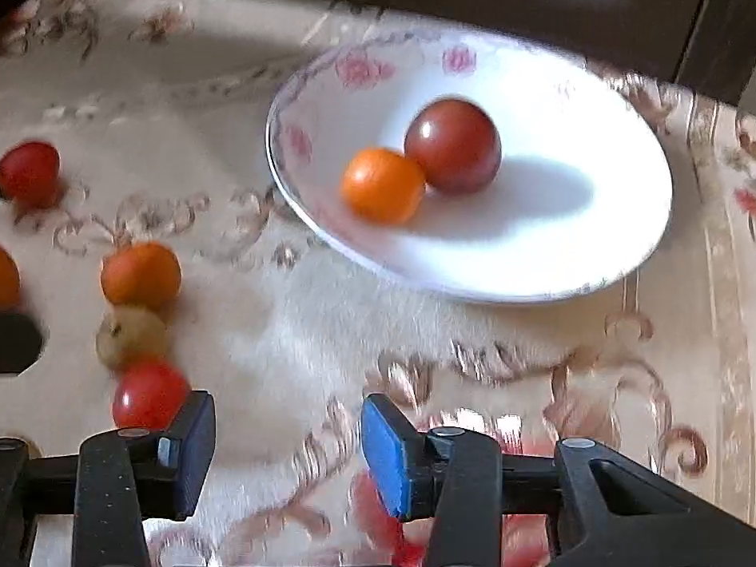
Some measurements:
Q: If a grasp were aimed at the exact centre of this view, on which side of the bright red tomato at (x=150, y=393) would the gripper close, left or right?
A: Right
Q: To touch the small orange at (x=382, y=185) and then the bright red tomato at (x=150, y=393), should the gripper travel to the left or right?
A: Left
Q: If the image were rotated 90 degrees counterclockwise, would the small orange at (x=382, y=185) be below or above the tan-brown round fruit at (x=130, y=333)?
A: Above
